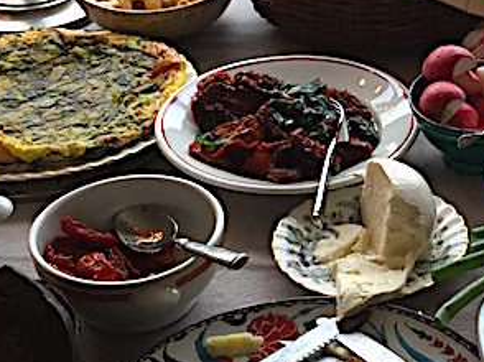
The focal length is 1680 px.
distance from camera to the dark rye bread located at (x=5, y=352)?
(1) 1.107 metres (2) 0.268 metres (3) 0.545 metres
(1) 1.107 metres
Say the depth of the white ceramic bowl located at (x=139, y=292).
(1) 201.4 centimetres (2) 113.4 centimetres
(2) 113.4 centimetres
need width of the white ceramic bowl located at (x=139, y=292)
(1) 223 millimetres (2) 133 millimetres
(2) 133 millimetres
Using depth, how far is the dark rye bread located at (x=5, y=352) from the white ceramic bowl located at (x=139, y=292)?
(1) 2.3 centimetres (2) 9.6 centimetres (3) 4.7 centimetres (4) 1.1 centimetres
(2) 9.6 centimetres
